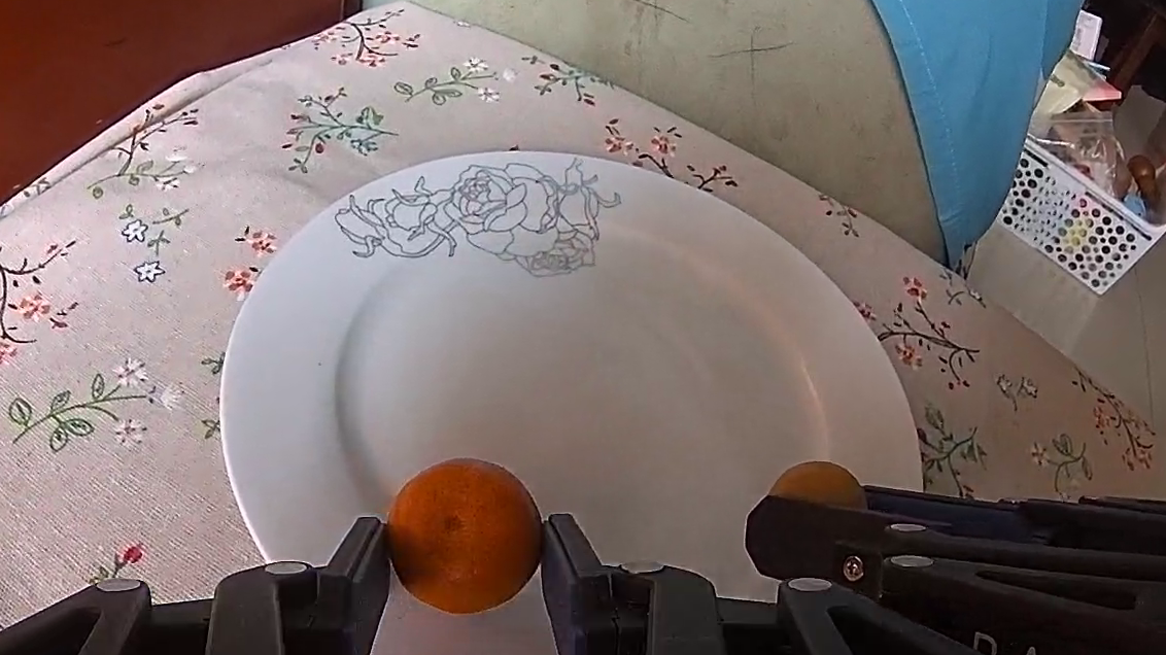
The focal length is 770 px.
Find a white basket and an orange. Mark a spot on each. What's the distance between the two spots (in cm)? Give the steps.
White basket: at (1078, 227), depth ≈ 88.4 cm
Orange: at (467, 538), depth ≈ 14.0 cm
Offset across the image ≈ 94.5 cm
Depth offset = 88.4 − 14.0 = 74.4 cm
Straight-line distance = √(offset across the image² + depth offset²) = √(94.5² + 74.4²) = 120.3 cm
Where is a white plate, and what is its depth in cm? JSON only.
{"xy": [598, 329], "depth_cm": 23.6}
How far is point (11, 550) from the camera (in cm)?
16.8
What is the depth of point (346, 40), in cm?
33.4
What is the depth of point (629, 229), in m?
0.262
